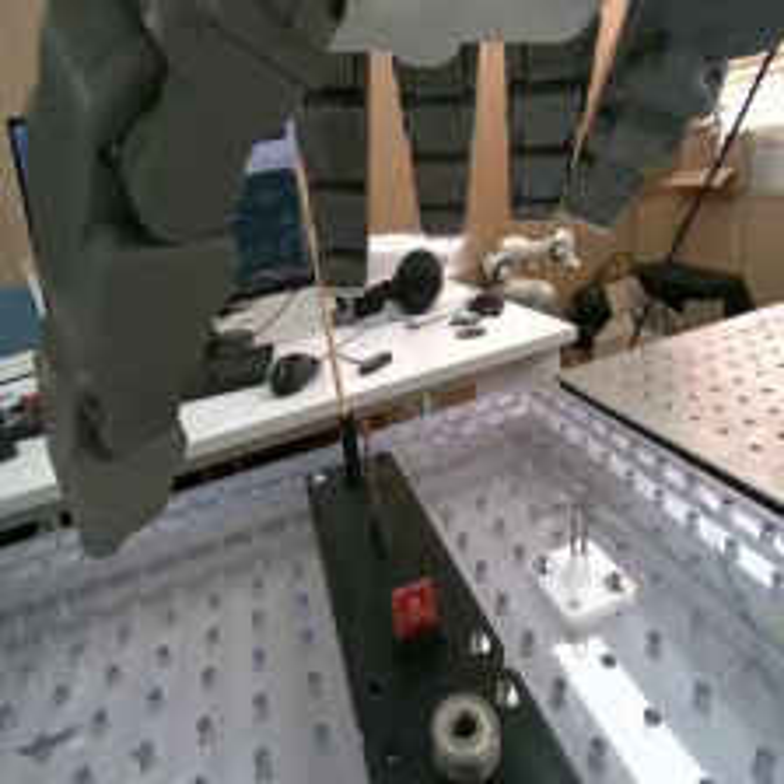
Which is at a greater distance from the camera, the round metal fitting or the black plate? The black plate.
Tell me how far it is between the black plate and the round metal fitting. 11.8cm.
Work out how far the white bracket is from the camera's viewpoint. 23.4cm.
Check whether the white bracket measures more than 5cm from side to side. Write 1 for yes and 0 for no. 0
